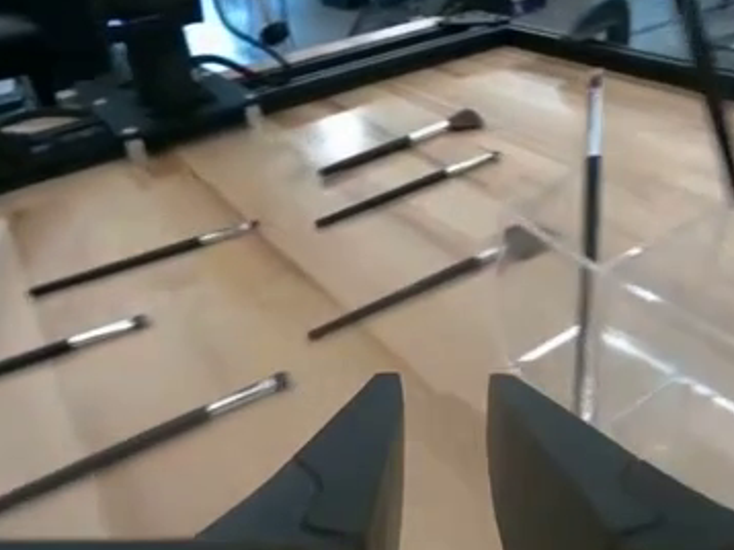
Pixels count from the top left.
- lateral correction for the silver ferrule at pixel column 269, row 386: left
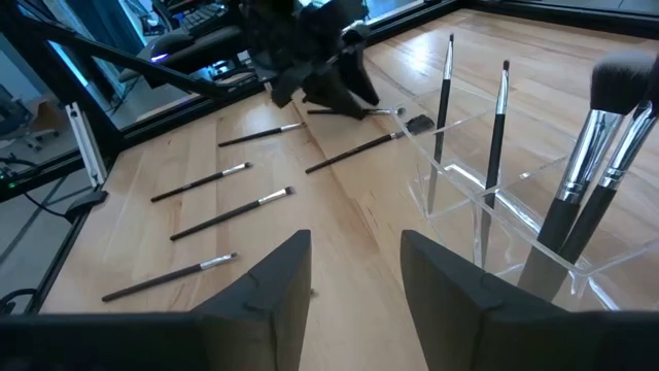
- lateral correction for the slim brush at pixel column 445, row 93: right
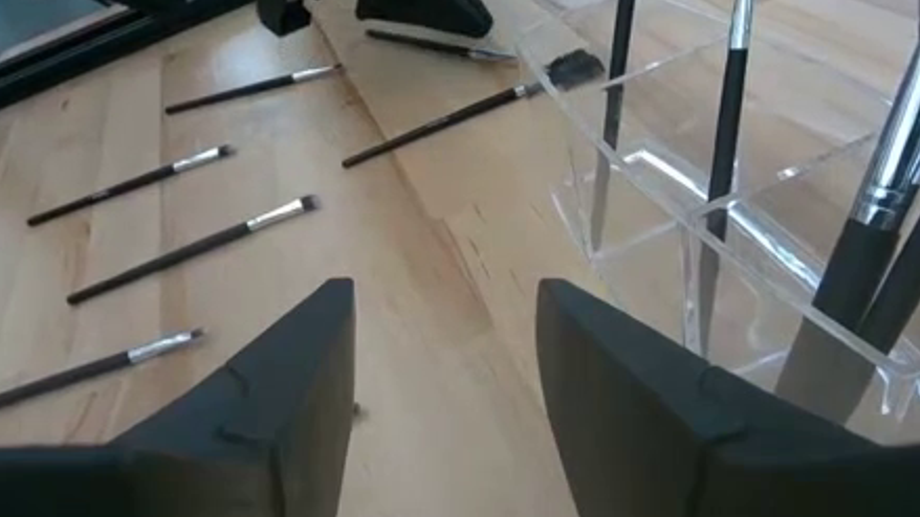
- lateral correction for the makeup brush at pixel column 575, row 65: right
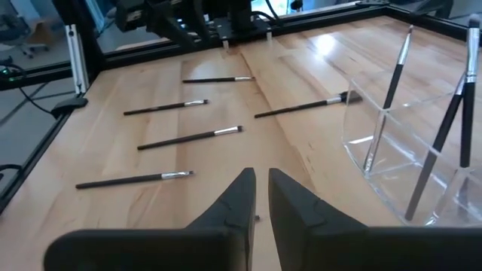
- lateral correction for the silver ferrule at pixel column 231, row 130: left
